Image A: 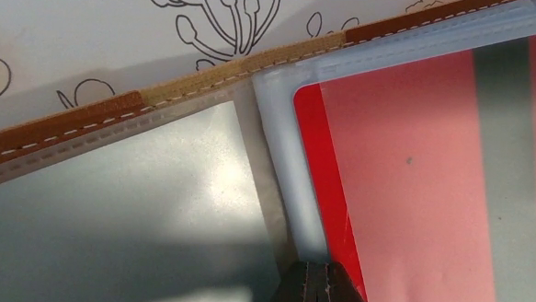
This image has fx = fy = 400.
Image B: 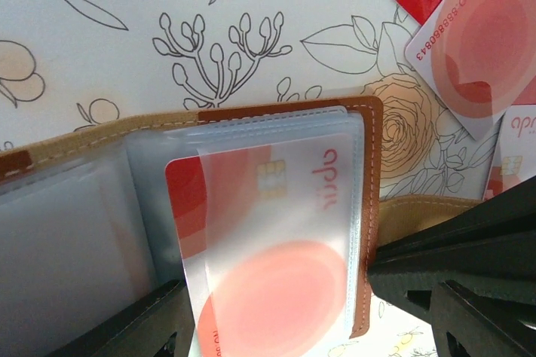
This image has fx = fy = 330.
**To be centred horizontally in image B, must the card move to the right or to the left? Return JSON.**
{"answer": "left"}

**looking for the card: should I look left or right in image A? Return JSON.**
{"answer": "right"}

